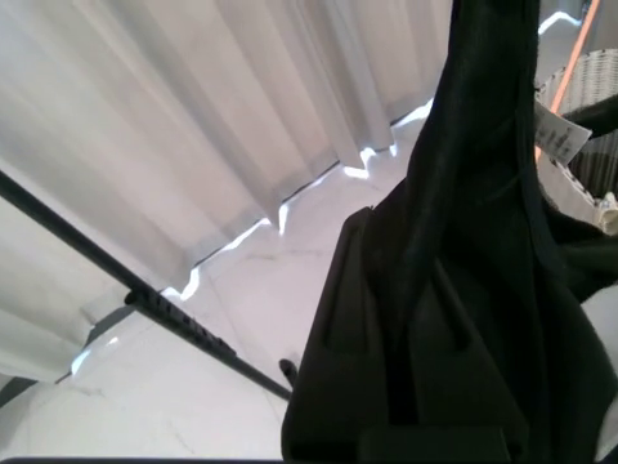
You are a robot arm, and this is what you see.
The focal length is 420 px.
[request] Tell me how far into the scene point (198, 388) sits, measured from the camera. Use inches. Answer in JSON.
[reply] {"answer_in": 53.5}
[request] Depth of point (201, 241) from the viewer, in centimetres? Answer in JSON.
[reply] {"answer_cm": 162.4}
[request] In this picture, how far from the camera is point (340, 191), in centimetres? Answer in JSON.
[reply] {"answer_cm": 163.0}
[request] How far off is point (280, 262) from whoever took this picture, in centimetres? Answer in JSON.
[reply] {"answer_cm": 153.7}
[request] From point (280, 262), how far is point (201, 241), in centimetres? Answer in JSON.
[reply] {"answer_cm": 32.1}
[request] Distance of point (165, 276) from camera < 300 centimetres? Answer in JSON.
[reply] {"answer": true}
